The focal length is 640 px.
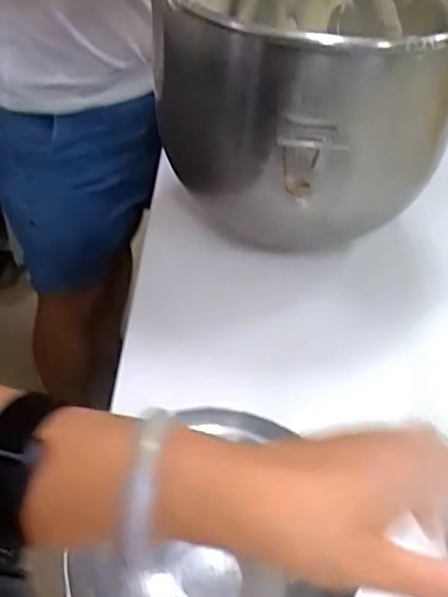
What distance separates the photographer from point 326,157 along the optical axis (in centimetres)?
58.3

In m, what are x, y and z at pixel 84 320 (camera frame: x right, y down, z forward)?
(-0.267, 0.042, 1.247)

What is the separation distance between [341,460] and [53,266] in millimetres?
967

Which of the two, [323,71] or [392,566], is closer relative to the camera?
[392,566]

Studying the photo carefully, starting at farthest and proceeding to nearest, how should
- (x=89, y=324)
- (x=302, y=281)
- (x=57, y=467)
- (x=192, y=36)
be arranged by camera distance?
(x=89, y=324) → (x=302, y=281) → (x=192, y=36) → (x=57, y=467)

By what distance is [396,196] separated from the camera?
27.46 inches

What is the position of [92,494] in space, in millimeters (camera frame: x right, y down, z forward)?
(-55, 82, 274)

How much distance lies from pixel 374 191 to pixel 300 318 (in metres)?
0.181

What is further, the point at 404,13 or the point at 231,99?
the point at 404,13

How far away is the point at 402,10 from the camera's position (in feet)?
2.554

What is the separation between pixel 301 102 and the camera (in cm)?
60.0

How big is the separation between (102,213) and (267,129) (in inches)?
21.30

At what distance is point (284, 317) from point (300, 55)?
325mm

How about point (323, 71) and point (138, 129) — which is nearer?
point (323, 71)

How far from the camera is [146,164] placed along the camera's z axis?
3.403 ft

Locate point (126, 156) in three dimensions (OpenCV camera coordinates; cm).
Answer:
(-15.4, -22.6, 102.5)

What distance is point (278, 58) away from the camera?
22.16 inches

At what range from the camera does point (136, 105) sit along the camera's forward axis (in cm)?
98.9

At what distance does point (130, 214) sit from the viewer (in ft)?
3.620

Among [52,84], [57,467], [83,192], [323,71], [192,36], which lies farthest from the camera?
[83,192]

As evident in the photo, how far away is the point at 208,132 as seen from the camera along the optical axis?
28.15 inches

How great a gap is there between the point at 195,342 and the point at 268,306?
100 millimetres

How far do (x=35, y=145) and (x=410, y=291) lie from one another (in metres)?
0.616
